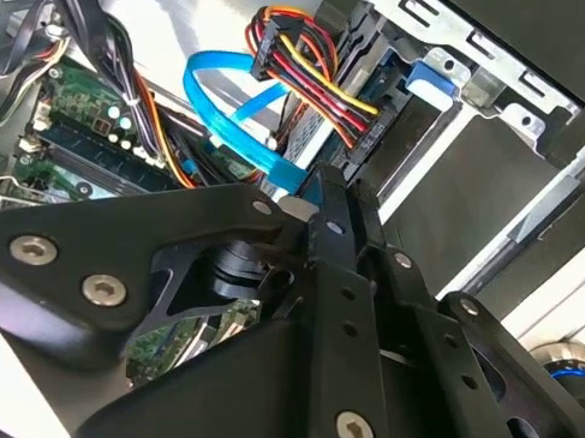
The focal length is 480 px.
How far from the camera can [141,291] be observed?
3.03 inches

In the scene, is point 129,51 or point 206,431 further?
point 129,51

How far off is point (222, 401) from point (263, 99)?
213 mm

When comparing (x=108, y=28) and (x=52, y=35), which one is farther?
(x=52, y=35)

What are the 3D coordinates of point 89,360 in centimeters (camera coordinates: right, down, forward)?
(-3.0, 2.1, 7.0)

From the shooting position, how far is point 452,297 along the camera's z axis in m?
0.123

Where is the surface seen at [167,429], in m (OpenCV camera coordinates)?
(-0.016, 0.027, 0.062)

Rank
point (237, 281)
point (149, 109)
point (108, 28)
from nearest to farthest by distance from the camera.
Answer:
point (237, 281)
point (108, 28)
point (149, 109)

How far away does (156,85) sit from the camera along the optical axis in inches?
12.93

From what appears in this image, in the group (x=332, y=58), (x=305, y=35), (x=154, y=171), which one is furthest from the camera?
(x=154, y=171)

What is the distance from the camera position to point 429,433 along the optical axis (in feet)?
0.261

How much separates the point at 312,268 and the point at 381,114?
0.093 meters

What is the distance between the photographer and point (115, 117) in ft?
1.039

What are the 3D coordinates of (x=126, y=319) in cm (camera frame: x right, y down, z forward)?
(-2.5, 1.5, 7.1)

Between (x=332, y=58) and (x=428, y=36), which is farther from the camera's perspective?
(x=332, y=58)

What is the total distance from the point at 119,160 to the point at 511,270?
0.253 meters

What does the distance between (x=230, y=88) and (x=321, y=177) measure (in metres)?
0.197

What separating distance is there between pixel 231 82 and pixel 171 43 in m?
0.046

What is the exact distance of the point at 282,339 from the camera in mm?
85

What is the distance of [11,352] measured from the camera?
68 mm

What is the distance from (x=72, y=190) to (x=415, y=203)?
248 mm

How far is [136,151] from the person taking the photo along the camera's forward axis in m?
0.324

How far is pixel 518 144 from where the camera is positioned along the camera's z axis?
21.8 cm
